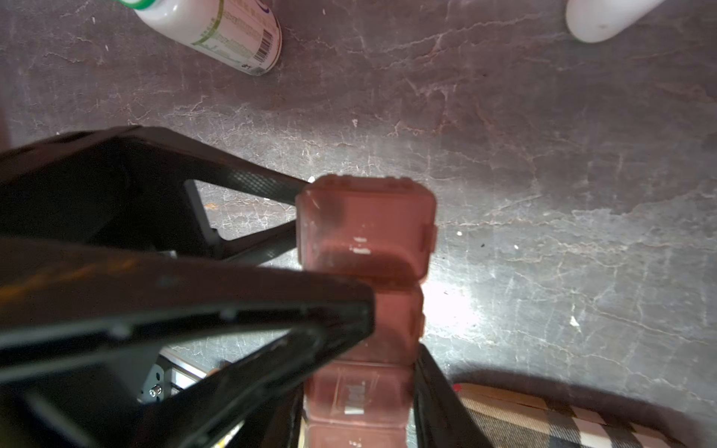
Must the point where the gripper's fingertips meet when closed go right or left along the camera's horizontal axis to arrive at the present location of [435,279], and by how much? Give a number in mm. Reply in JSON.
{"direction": "right", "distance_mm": 65}

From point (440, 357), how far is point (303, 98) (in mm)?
231

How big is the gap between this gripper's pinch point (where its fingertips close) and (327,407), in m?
0.016

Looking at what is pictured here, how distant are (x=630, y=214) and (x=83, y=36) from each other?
0.512m

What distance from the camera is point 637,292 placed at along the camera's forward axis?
0.162m

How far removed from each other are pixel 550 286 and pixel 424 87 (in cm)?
15.8

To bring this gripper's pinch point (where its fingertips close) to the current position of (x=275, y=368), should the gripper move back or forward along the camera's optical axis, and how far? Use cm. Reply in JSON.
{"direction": "back", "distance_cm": 3.4}

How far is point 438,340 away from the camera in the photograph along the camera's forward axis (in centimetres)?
20.8

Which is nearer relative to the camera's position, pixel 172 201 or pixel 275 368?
pixel 275 368

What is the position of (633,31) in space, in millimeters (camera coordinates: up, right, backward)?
(99, 158, -143)

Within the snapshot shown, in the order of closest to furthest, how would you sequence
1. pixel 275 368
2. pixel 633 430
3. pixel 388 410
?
1. pixel 275 368
2. pixel 388 410
3. pixel 633 430

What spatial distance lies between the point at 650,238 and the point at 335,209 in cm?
20.6

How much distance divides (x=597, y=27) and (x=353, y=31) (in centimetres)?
14.5

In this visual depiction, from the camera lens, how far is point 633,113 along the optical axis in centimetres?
14.8

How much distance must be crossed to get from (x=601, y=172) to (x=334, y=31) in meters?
0.203

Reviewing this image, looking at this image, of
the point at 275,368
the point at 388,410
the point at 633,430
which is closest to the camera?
the point at 275,368

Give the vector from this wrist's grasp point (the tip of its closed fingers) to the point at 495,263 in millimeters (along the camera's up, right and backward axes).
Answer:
(19, 104, -91)

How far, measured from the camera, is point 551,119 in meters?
0.160

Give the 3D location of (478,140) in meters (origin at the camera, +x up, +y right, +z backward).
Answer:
(0.050, 0.086, -0.175)

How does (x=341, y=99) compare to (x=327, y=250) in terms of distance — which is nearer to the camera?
(x=327, y=250)

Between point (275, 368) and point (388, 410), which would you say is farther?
point (388, 410)

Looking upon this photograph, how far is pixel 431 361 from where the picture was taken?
0.079m

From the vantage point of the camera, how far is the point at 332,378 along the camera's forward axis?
0.275 feet

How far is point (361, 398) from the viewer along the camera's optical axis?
83 mm

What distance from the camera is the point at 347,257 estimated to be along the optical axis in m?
0.074

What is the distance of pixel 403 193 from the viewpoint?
0.232 feet

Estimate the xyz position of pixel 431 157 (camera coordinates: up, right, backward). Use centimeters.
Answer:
(4.2, 5.6, -18.6)
